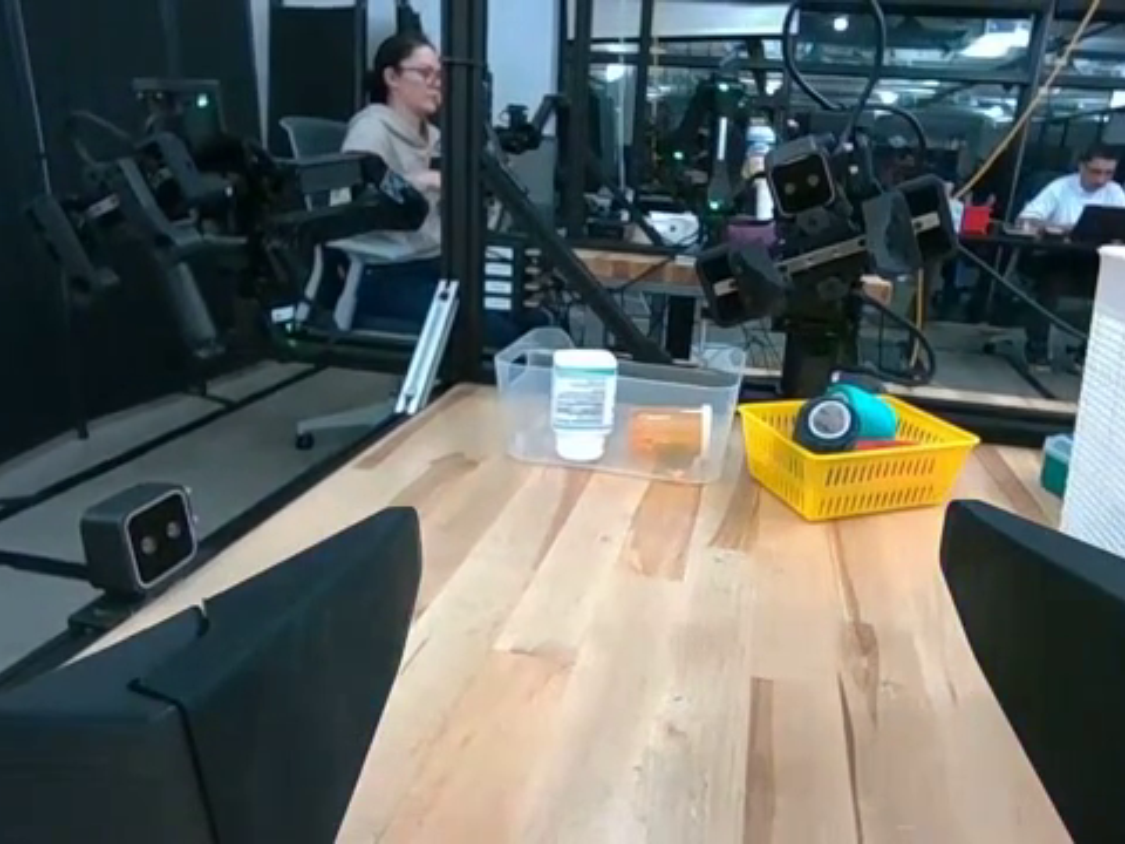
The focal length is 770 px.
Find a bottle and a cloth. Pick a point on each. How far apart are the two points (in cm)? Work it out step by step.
Bottle: at (582, 373), depth ≈ 58.3 cm
Cloth: at (1062, 200), depth ≈ 360.6 cm
Offset in the image plane ≈ 233.2 cm
Depth offset = 360.6 - 58.3 = 302.3 cm
Distance = √(offset in the image plane² + depth offset²) = √(233.2² + 302.3²) = 381.8 cm
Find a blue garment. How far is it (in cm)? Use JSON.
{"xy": [394, 294], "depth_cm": 246.2}
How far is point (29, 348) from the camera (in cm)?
242.0
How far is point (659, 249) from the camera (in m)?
1.810
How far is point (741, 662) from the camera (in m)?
0.395
